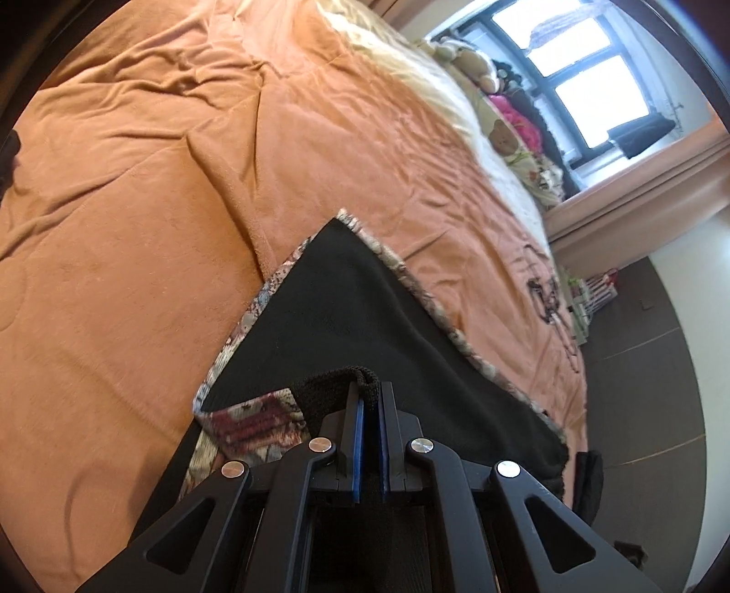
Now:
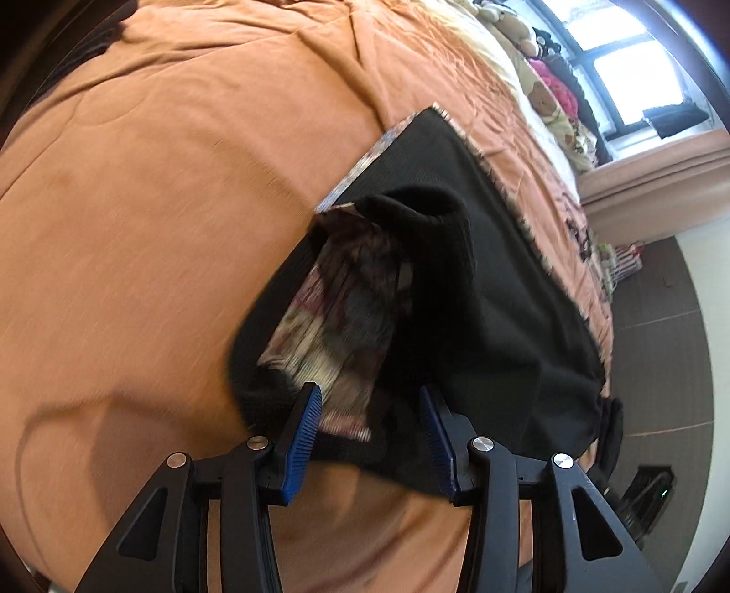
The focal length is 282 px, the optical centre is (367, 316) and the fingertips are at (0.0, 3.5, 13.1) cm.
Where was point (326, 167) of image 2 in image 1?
[183, 372]
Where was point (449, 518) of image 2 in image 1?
out of view
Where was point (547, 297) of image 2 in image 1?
[483, 416]
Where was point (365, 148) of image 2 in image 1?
[231, 327]
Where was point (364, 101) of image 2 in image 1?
[243, 239]
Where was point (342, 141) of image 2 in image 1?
[205, 323]
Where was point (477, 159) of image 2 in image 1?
[396, 273]
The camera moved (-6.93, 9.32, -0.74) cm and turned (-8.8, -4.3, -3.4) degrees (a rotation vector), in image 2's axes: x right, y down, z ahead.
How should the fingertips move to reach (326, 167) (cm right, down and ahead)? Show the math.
In image 1: (183, 372)
Lens distortion: too large to triangulate
Estimated depth ≈ 15.0 cm
Right of the camera ≈ -2.4 cm
Down from the camera ≈ -8.9 cm
From the fingertips = (right, down, depth) - fingertips = (-2.4, -8.9, 15.0) - (0.0, 3.5, 13.1) = (-2.4, -12.4, 1.9) cm
Is that point where the fingertips would close? no
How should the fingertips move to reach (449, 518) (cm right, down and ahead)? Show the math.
In image 1: out of view, so can't triangulate
Estimated depth ≈ 15.4 cm
Right of the camera ≈ 5.7 cm
Down from the camera ≈ 14.1 cm
From the fingertips = (right, down, depth) - fingertips = (5.7, 14.1, 15.4) - (0.0, 3.5, 13.1) = (5.7, 10.6, 2.3) cm
Is that point where the fingertips would close? no
